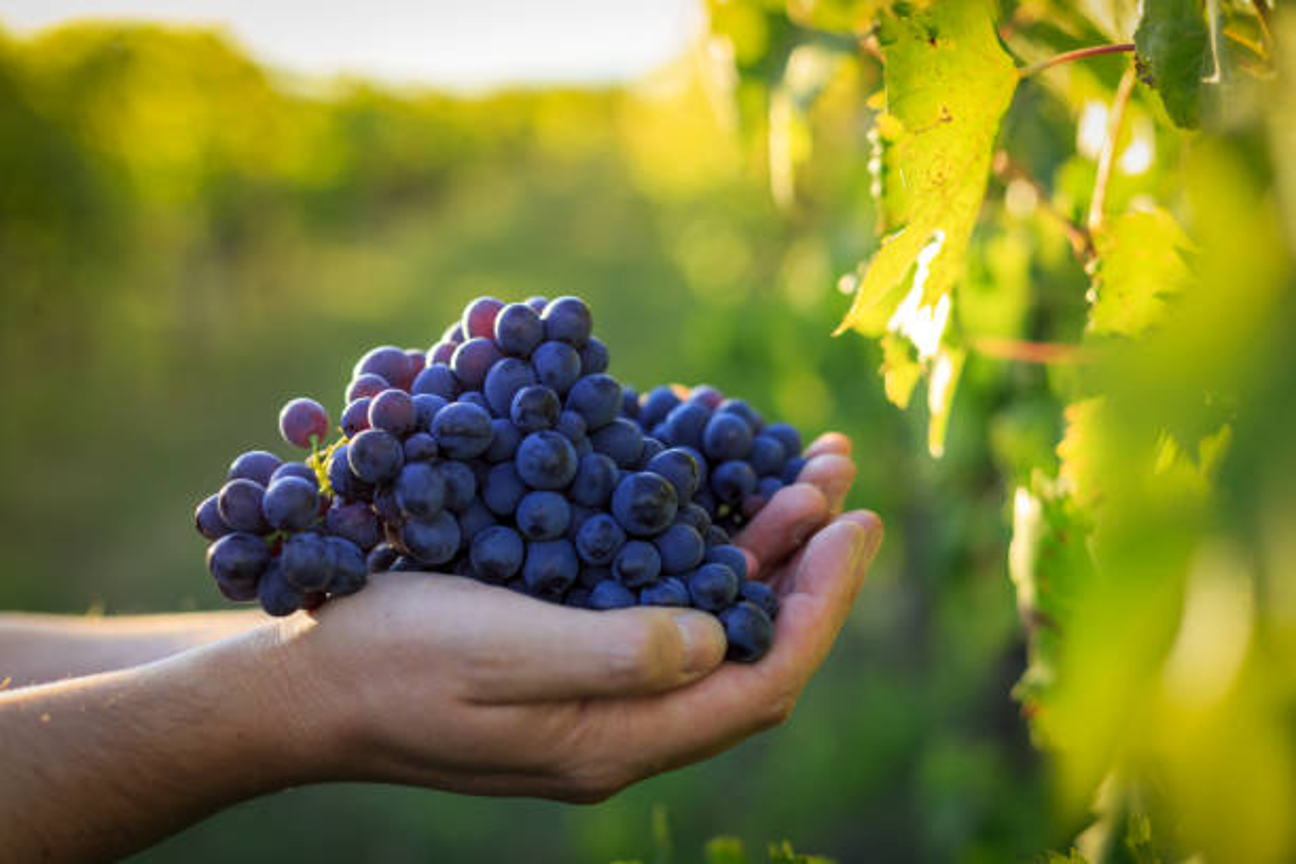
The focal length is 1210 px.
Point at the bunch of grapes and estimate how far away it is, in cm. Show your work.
Position in the image: (511, 479)
Opposite edges: (198, 509), (795, 479)
Apparent size = √((795 - 198)² + (509 - 479)²) = 598 px
Physical size ≈ 18.5 cm
Distance from the camera = focal length · physical size / apparent size = 1210 · 18.5 / 598 = 37.4 cm
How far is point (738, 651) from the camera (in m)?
0.366
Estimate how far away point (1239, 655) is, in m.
0.197
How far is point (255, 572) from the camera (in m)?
0.358
